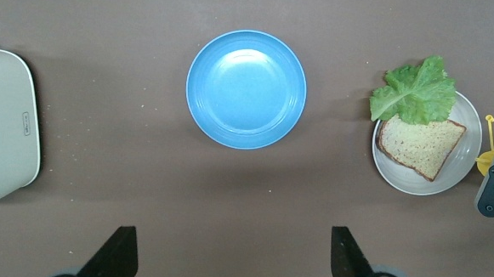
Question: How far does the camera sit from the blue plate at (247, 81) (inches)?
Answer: 22.1 inches

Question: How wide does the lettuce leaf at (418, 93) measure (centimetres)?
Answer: 13.8 centimetres

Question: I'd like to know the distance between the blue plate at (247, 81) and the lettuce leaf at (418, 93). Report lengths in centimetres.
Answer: 28.7 centimetres

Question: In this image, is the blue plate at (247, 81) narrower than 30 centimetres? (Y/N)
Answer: Y

